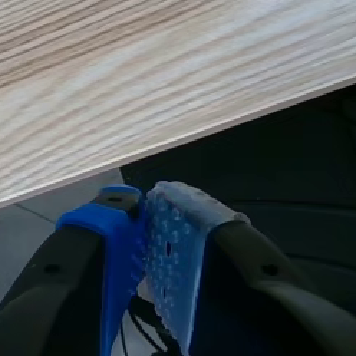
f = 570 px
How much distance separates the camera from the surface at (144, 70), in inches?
About 7.1 in from the camera.
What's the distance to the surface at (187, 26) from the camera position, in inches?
Its depth is about 7.1 in.
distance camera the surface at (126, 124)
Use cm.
Somewhere near 17.9 cm.
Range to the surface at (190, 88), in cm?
Looks like 17.9 cm.
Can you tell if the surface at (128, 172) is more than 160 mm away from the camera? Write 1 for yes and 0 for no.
1
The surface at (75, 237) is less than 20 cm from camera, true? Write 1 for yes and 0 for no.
1
